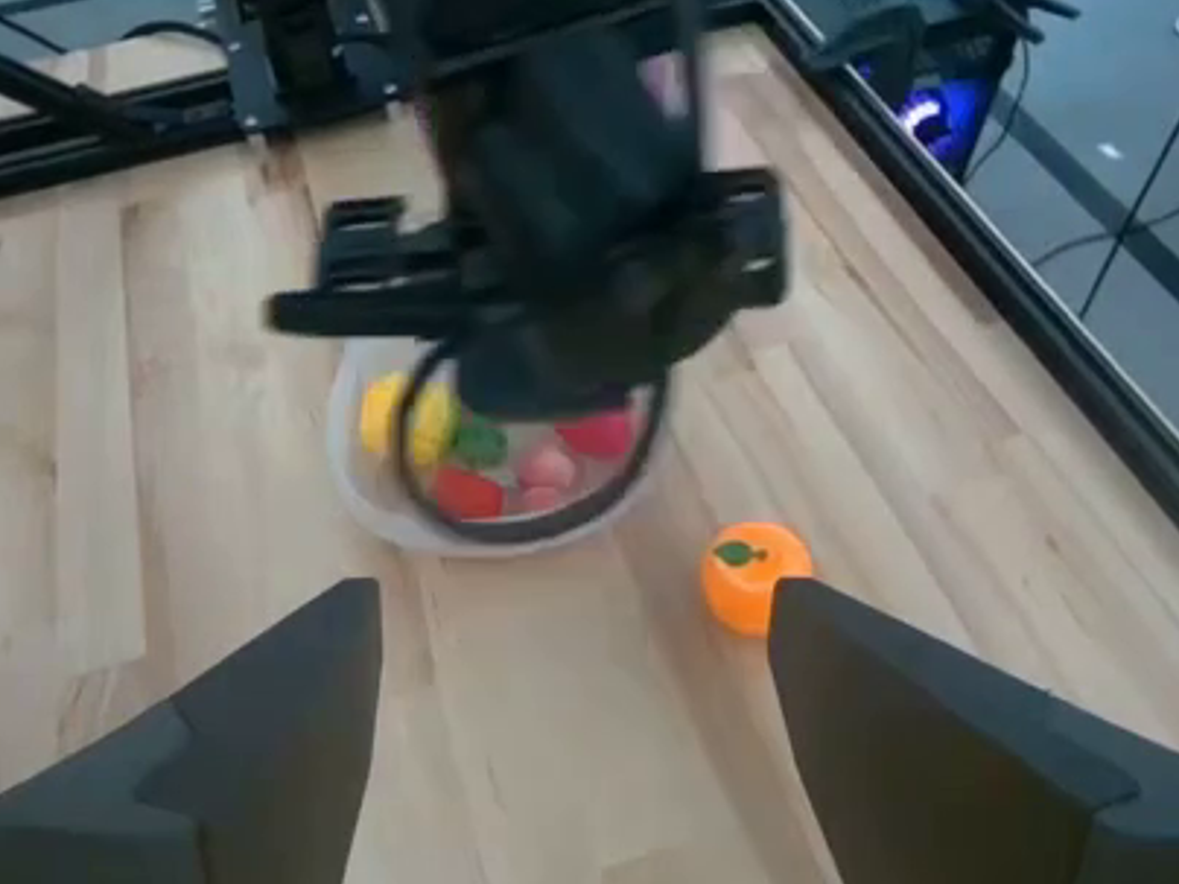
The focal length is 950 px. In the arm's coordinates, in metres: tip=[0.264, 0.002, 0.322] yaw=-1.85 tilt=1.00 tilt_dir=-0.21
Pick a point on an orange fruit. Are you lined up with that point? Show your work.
Orange fruit: pixel (748, 573)
Where the gripper would land if lowered vertically: below the image
Gap right in the image: about 0.073 m
Gap up in the image: about 0.164 m
Image right, in the arm's axes = (cos(yaw), sin(yaw)) = (cos(-1.85), sin(-1.85)) = (-0.276, -0.961)
Image up, in the arm's axes = (-sin(yaw), cos(yaw)) = (0.961, -0.276)
Move = gap right * image right + gap up * image up = 0.073 * (-0.276, -0.961) + 0.164 * (0.961, -0.276) = (0.137, -0.115) m
Goal = tip + move = (0.264, 0.002) + (0.137, -0.115) = (0.401, -0.113) m
Distance to move = sqrt(0.137^2 + (-0.115)^2) = 0.179 m
Lined up (within 0.02 m)? 0.179 >= 0.02, so no
